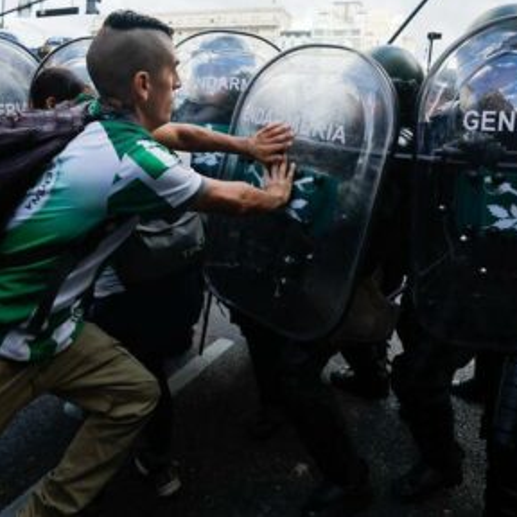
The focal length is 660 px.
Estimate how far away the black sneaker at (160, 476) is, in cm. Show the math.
Edge pixels: (138, 455), (169, 497)
Actual size across the line of sight: about 19.7 cm
Size in the image = sqrt((169 - 138)^2 + (497 - 455)^2) = 52 px
Depth = focal length * actual size / size in the image = 660 * 19.7 / 52 = 250.0 cm
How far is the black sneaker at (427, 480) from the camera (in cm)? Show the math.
Edge pixels: (392, 494), (461, 466)
Actual size across the line of sight: about 28.1 cm
Size in the image = sqrt((461 - 392)^2 + (494 - 466)^2) = 74 px
Depth = focal length * actual size / size in the image = 660 * 28.1 / 74 = 250.6 cm
